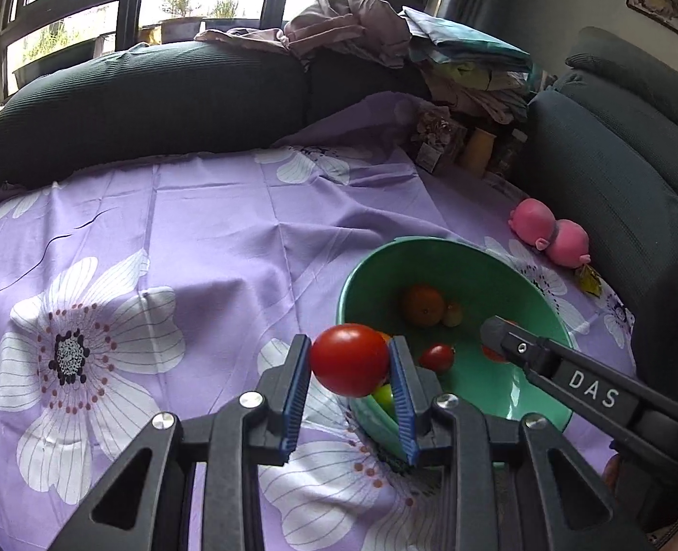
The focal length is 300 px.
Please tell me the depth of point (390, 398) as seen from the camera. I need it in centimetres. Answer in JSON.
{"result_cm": 18.8}
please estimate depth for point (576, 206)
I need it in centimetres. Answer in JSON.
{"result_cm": 50.1}
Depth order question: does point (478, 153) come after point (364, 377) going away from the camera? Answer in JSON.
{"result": true}
